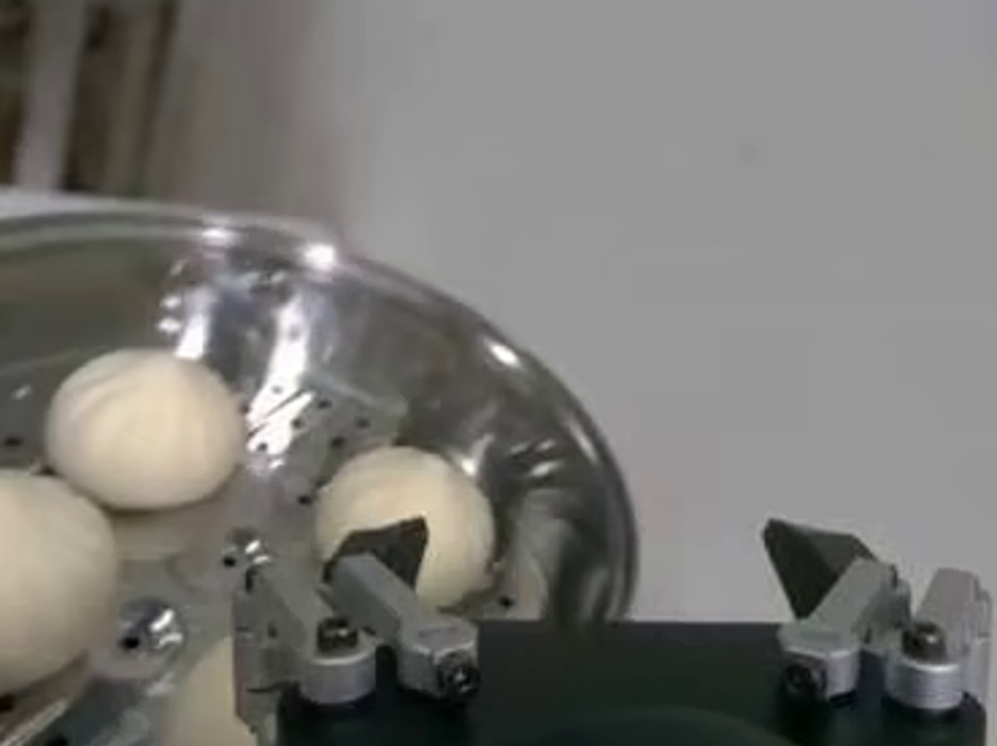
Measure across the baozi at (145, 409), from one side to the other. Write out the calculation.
Physical span ≈ 6.8 cm
Edges: (145, 350), (145, 509)
Span in pixels = 509 − 350 = 159 px
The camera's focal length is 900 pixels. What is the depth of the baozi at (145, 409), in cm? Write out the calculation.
Depth = focal length × physical span / span in pixels = 900 × 6.8 / 159 = 38.5 cm
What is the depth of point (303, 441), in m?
0.43
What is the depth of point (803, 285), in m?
0.50
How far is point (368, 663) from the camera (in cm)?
14.6
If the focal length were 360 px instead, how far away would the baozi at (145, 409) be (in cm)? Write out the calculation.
Depth = focal length × physical span / span in pixels = 360 × 6.8 / 159 = 15.4 cm
